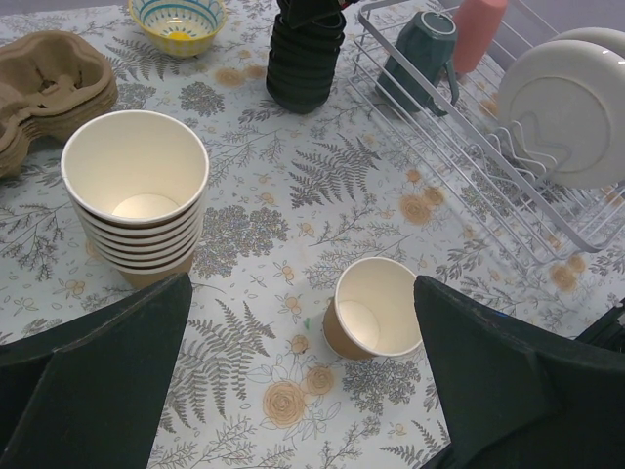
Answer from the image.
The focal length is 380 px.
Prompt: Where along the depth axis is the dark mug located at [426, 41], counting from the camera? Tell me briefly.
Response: Close to 47.0 cm.

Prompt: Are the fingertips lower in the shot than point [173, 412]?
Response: No.

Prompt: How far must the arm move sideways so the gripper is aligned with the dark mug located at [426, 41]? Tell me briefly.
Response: Approximately 14.9 cm right.

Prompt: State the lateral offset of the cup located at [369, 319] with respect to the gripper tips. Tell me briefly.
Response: For the cup located at [369, 319]: 7.0 cm right.

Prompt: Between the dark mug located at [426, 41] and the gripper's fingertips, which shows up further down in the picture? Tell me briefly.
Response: In the picture, the gripper's fingertips appear further down.

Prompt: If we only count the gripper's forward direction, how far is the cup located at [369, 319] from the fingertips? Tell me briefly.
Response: 11.3 cm or so.

